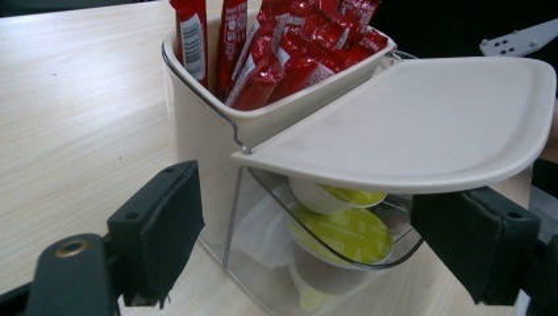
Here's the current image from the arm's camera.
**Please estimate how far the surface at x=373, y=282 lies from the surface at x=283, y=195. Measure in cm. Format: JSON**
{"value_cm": 12.7}

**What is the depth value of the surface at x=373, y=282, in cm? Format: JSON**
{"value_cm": 22.7}

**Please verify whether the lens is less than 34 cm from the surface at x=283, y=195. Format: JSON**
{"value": true}

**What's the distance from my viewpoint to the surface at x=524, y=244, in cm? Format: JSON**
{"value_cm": 5.8}

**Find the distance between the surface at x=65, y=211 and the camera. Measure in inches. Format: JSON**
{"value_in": 8.1}

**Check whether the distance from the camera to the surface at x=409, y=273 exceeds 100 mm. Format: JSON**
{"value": true}

